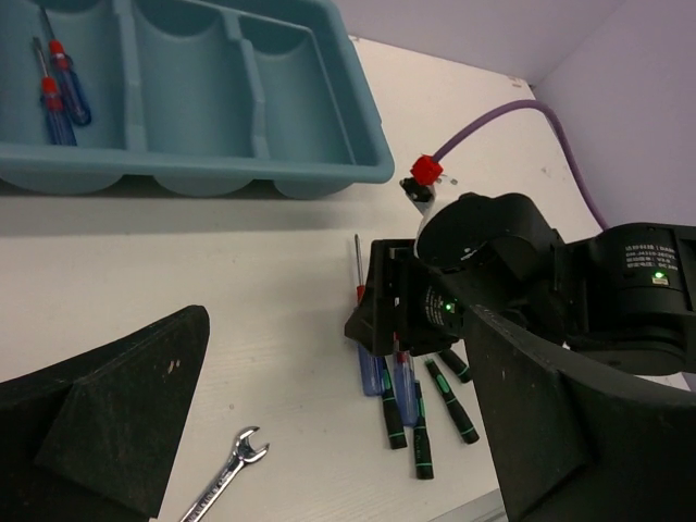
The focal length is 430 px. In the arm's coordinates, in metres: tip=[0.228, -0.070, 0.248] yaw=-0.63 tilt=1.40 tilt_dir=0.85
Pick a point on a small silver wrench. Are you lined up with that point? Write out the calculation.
Small silver wrench: pixel (243, 456)
Spot straight below the gripper: (204, 418)
Error right in the picture ~ 0.036 m
Error up in the picture ~ -0.028 m
Picture right, in the arm's axes = (cos(yaw), sin(yaw)) = (cos(-0.63), sin(-0.63)) = (0.808, -0.589)
Picture up, in the arm's axes = (-sin(yaw), cos(yaw)) = (0.589, 0.808)
Move = error right * picture right + error up * picture up = 0.036 * (0.808, -0.589) + (-0.028) * (0.589, 0.808) = (0.013, -0.044) m
Target = tip + move = (0.228, -0.070) + (0.013, -0.044) = (0.241, -0.114) m
Length of the move = sqrt(0.013**2 + (-0.044)**2) = 0.046 m
Lined up (within 0.02 m)? 0.046 >= 0.02, so no
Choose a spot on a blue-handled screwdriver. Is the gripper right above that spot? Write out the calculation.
Blue-handled screwdriver: pixel (71, 87)
Spot straight below the gripper: (204, 418)
Error right in the picture ~ -0.180 m
Error up in the picture ~ 0.297 m
Picture right, in the arm's axes = (cos(yaw), sin(yaw)) = (cos(-0.63), sin(-0.63)) = (0.808, -0.589)
Picture up, in the arm's axes = (-sin(yaw), cos(yaw)) = (0.589, 0.808)
Move = error right * picture right + error up * picture up = -0.180 * (0.808, -0.589) + 0.297 * (0.589, 0.808) = (0.029, 0.346) m
Target = tip + move = (0.228, -0.070) + (0.029, 0.346) = (0.257, 0.276) m
Length of the move = sqrt(0.029**2 + 0.346**2) = 0.347 m
Lined up (within 0.02 m)? 0.347 >= 0.02, so no
